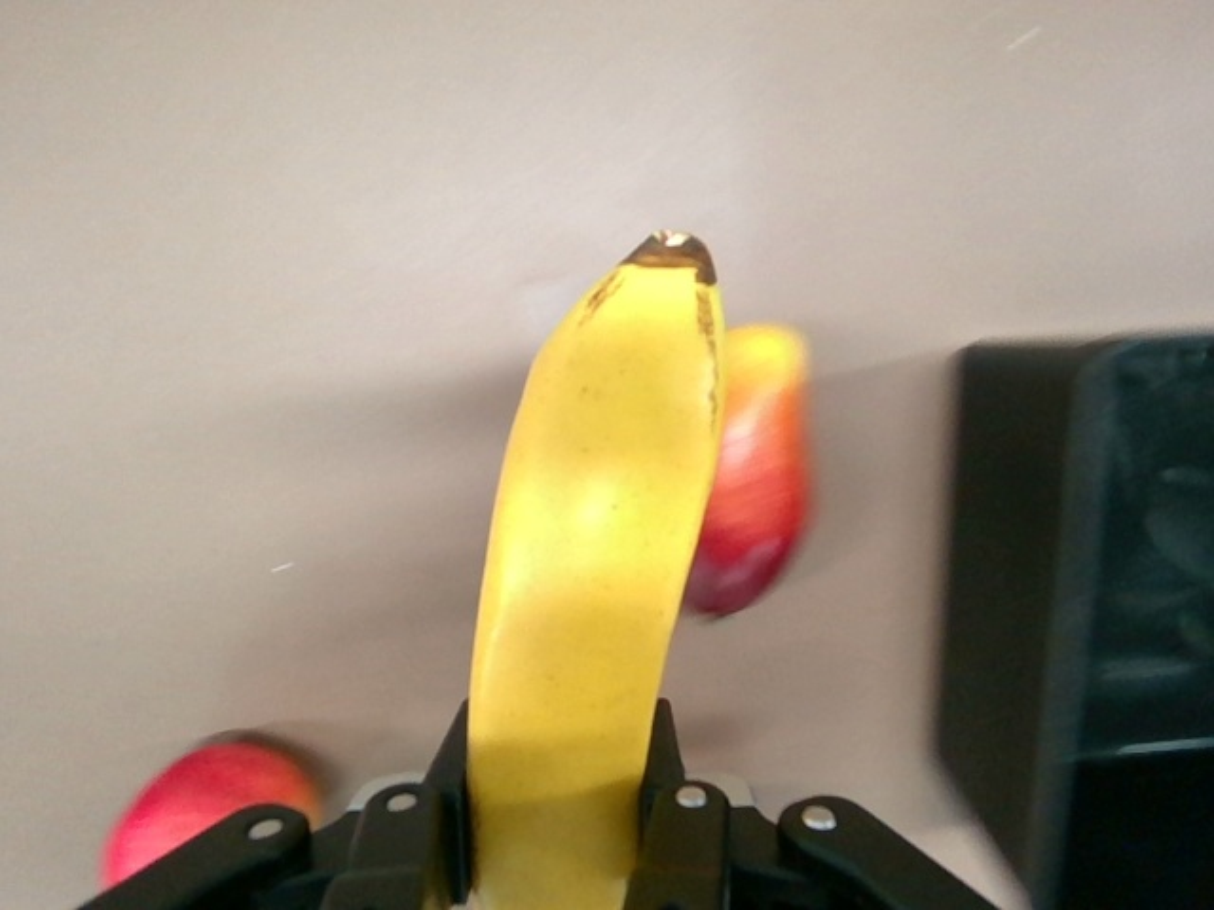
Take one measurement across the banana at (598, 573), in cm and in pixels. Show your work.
True span ≈ 3.3 cm
Endpoints: (488, 551), (682, 591)
Span in pixels = √((682 − 488)² + (591 − 551)²) = 198 px
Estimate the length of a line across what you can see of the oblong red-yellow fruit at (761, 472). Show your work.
True span ≈ 11.6 cm
Endpoints: (740, 610), (785, 327)
Span in pixels = √((785 − 740)² + (610 − 327)²) = 287 px
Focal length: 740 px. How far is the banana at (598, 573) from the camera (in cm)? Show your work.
Distance = focal length × true span / span in pixels = 740 × 3.3 / 198 = 12.3 cm
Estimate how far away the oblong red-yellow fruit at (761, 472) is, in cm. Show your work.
Distance = focal length × true span / span in pixels = 740 × 11.6 / 287 = 29.9 cm
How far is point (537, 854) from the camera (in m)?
0.124
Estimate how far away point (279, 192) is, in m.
0.292
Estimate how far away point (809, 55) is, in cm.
29.6
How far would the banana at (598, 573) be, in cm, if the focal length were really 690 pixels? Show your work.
Distance = focal length × true span / span in pixels = 690 × 3.3 / 198 = 11.5 cm
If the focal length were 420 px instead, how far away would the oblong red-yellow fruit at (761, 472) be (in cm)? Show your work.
Distance = focal length × true span / span in pixels = 420 × 11.6 / 287 = 17.0 cm
